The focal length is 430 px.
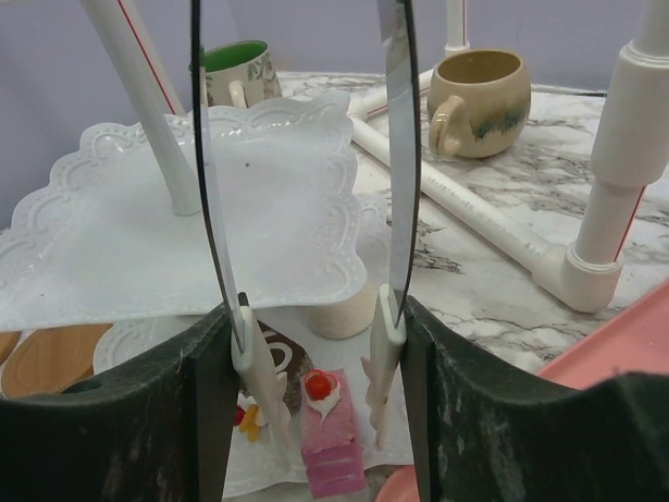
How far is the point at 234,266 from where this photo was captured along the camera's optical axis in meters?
0.202

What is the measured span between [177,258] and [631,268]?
315 mm

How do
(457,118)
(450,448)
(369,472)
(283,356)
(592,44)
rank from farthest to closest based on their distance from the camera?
1. (592,44)
2. (457,118)
3. (283,356)
4. (369,472)
5. (450,448)

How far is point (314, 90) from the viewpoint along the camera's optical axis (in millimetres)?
681

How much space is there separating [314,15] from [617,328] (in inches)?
25.41

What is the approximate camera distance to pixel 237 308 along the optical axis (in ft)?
0.420

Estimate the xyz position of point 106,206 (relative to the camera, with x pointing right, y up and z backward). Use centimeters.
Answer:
(-13.9, 2.7, -26.1)

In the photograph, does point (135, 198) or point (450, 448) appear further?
point (135, 198)

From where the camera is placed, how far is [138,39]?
387 mm

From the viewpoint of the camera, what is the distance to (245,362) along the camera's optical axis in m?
0.122

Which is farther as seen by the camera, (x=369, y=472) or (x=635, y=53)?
(x=369, y=472)

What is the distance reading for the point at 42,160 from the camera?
60.5cm

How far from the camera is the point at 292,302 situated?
0.173m

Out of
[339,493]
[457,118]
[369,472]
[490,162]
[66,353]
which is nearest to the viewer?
[339,493]

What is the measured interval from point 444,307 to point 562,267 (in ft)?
0.283

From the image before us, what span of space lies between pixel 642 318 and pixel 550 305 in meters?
0.055

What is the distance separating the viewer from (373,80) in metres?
0.668

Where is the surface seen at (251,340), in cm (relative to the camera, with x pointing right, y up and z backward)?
(-2.4, -2.6, -12.5)

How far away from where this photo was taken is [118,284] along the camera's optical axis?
207 millimetres

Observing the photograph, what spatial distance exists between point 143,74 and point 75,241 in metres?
0.099

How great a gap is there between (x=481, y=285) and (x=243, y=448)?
0.673 ft

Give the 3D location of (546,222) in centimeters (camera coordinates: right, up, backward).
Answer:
(18.3, 2.4, -36.2)

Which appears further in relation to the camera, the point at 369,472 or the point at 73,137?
the point at 73,137
